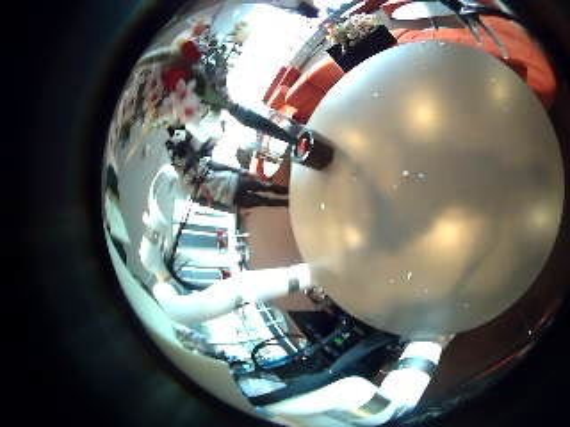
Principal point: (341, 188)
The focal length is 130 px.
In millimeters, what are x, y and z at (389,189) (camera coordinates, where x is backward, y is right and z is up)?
(-286, 103, -3)

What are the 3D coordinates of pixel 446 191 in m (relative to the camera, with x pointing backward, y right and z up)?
(-0.208, 0.191, -0.006)

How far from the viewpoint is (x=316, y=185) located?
459 millimetres

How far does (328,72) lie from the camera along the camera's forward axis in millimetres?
972

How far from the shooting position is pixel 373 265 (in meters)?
0.276

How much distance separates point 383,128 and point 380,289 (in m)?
0.387

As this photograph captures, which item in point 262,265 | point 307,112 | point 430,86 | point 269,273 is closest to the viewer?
point 430,86

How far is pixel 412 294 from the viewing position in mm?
205

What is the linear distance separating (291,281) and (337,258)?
18.9cm

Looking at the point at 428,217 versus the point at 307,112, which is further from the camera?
the point at 307,112

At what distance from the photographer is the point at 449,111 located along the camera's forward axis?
0.686 feet

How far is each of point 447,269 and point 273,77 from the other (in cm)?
570.7

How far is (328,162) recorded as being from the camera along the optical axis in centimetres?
42.9

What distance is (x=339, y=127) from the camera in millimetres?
432

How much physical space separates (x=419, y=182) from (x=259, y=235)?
12.081 ft

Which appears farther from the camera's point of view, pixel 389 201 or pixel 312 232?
pixel 312 232

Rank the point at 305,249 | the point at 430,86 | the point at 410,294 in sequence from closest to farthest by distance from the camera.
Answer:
the point at 410,294
the point at 430,86
the point at 305,249

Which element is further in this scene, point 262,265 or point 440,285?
point 262,265

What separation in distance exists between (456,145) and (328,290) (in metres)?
0.500

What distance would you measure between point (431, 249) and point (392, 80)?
17.56 inches

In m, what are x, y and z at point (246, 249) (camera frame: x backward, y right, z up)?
(-3.567, -3.176, -2.055)

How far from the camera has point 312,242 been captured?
1.388 ft

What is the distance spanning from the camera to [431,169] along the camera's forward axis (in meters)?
0.231
